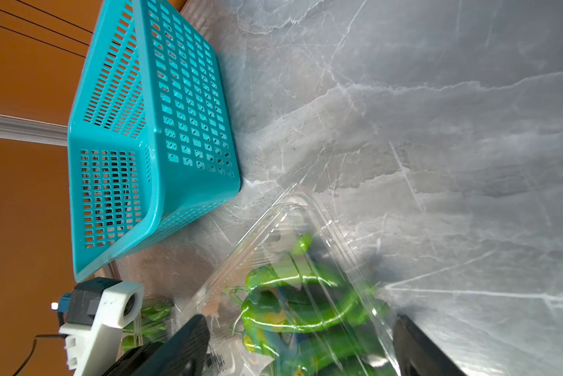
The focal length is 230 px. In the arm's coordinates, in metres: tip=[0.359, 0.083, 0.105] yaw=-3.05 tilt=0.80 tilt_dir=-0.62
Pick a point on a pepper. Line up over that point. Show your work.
Pepper: pixel (293, 271)
Where the gripper would land: (379, 273)
Gap right in the picture ≈ -0.071 m
Gap up in the picture ≈ -0.008 m
Picture right, in the arm's axes = (cos(yaw), sin(yaw)) = (cos(-3.05), sin(-3.05)) = (-0.996, -0.091)
Picture up, in the arm's axes = (-sin(yaw), cos(yaw)) = (0.091, -0.996)
Move = gap right × picture right + gap up × picture up = -0.071 × (-0.996, -0.091) + (-0.008) × (0.091, -0.996) = (0.070, 0.014) m
Goal = tip + move = (0.359, 0.083) + (0.070, 0.014) = (0.429, 0.097) m
Distance to move = √(0.070² + 0.014²) = 0.071 m
Lined up before moving (within 0.02 m)? 0.071 ≥ 0.02, so no
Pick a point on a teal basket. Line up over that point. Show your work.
Teal basket: pixel (154, 165)
Where the gripper would land: (379, 273)
Gap right in the picture ≈ -0.133 m
Gap up in the picture ≈ 0.075 m
Picture right, in the arm's axes = (cos(yaw), sin(yaw)) = (cos(-3.05), sin(-3.05)) = (-0.996, -0.091)
Picture up, in the arm's axes = (-sin(yaw), cos(yaw)) = (0.091, -0.996)
Move = gap right × picture right + gap up × picture up = -0.133 × (-0.996, -0.091) + 0.075 × (0.091, -0.996) = (0.139, -0.063) m
Goal = tip + move = (0.359, 0.083) + (0.139, -0.063) = (0.498, 0.020) m
Distance to move = √(0.139² + (-0.063)²) = 0.153 m
Lined up before moving (within 0.02 m)? 0.153 ≥ 0.02, so no
